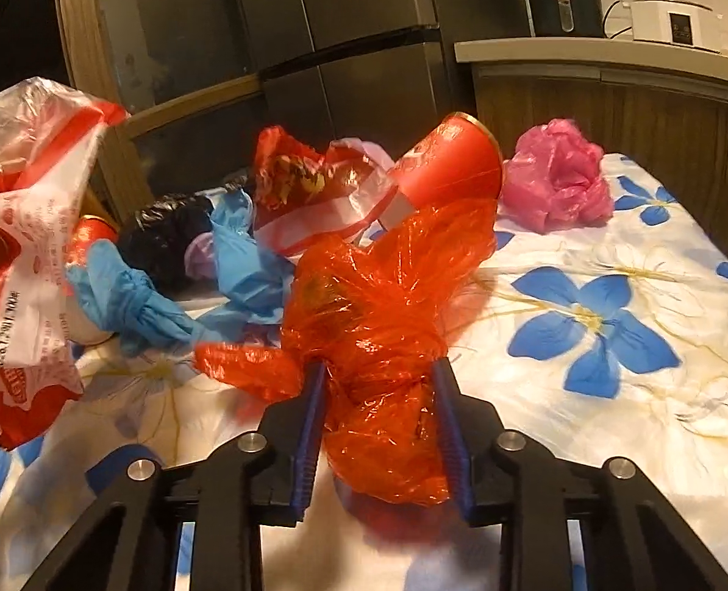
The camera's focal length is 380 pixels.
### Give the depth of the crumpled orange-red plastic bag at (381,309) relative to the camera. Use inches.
4.9

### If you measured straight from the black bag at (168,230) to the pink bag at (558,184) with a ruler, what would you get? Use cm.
27.4

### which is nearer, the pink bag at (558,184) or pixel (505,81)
pink bag at (558,184)

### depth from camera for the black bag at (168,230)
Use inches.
8.8

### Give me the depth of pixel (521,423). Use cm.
13.0

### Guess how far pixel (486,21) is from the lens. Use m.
0.792

